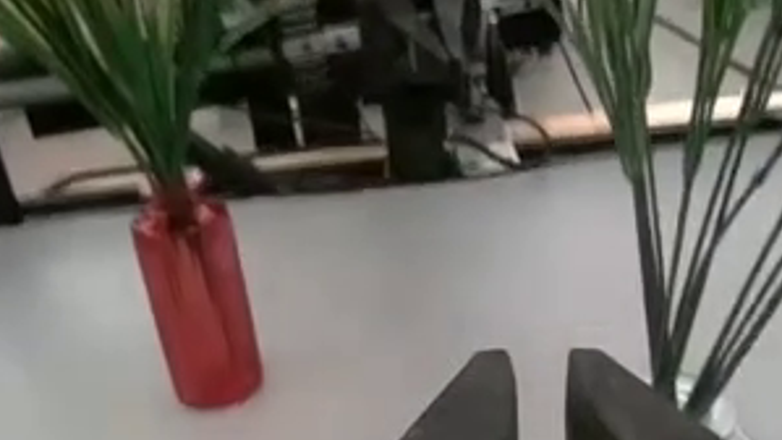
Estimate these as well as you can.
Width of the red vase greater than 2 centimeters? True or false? true
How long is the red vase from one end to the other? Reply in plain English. 11.5 centimeters, roughly.
